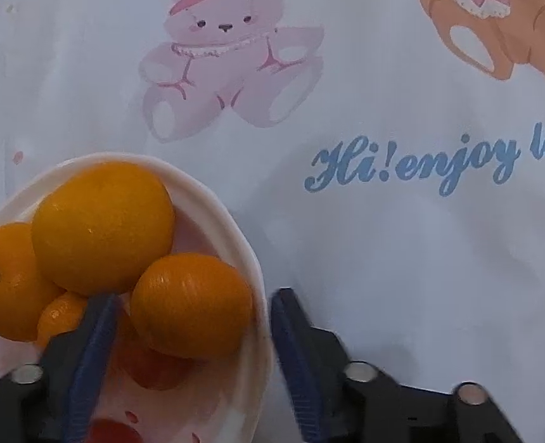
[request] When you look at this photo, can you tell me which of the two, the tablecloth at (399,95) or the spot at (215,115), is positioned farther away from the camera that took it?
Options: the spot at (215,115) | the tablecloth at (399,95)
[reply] the spot at (215,115)
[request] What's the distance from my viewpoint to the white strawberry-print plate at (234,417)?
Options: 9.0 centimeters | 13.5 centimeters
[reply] 13.5 centimeters
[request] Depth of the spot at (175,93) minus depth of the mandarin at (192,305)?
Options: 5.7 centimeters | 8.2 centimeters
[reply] 8.2 centimeters
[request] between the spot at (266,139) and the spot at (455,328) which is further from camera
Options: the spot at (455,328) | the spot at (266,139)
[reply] the spot at (266,139)
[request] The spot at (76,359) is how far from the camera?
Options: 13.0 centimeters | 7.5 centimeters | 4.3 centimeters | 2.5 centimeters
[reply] 7.5 centimeters
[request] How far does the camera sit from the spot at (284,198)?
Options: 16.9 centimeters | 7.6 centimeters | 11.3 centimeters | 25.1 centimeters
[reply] 16.9 centimeters
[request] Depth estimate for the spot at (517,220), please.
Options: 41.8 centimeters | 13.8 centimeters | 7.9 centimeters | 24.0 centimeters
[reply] 13.8 centimeters
